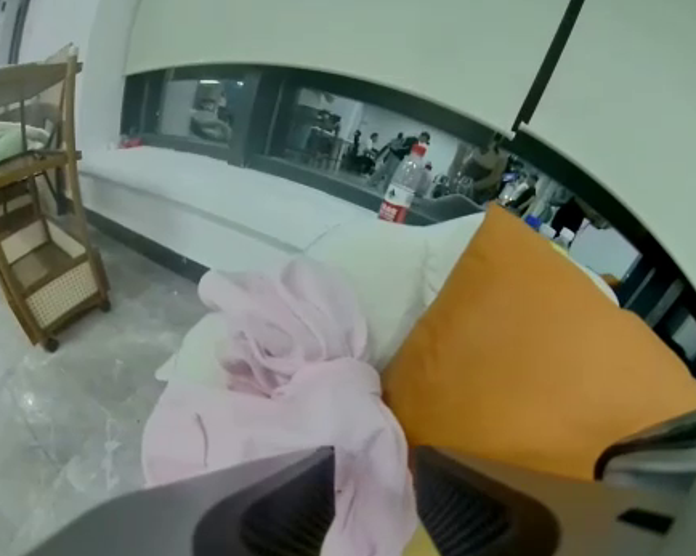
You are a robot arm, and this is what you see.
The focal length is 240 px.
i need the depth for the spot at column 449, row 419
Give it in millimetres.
Somewhere near 216 millimetres.
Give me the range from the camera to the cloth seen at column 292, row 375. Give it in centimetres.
About 18.7 centimetres from the camera.
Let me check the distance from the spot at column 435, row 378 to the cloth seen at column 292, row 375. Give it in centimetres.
Close to 15.6 centimetres.
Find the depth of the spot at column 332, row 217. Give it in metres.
It's roughly 0.650 metres from the lens.
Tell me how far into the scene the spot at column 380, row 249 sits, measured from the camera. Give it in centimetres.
Roughly 35.2 centimetres from the viewpoint.
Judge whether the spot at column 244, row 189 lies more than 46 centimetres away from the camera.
yep
